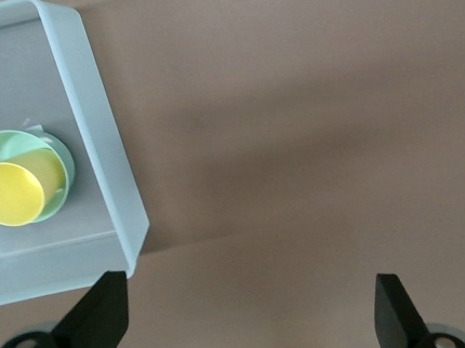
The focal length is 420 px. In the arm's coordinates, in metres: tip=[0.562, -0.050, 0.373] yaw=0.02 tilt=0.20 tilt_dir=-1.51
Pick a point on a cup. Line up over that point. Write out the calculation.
Cup: pixel (9, 192)
Going straight down, the gripper lands at: (269, 83)
Error right in the picture ≈ -0.295 m
Error up in the picture ≈ -0.099 m
Picture right, in the arm's axes = (cos(yaw), sin(yaw)) = (cos(0.02), sin(0.02)) = (1.000, 0.020)
Picture up, in the arm's axes = (-sin(yaw), cos(yaw)) = (-0.020, 1.000)
Move = error right · picture right + error up · picture up = -0.295 · (1.000, 0.020) + (-0.099) · (-0.020, 1.000) = (-0.293, -0.105) m
Target = tip + move = (0.562, -0.050) + (-0.293, -0.105) = (0.269, -0.155) m
Distance to move = √((-0.293)² + (-0.105)²) = 0.311 m
Lined up already (within 0.02 m)? 0.311 ≥ 0.02, so no
